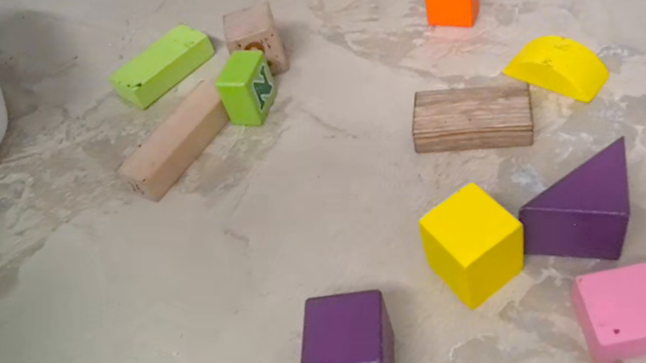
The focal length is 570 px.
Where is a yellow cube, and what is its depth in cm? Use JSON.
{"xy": [469, 232], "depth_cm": 22.6}
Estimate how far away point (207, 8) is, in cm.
42.7
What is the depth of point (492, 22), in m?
0.360
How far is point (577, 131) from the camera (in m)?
0.291
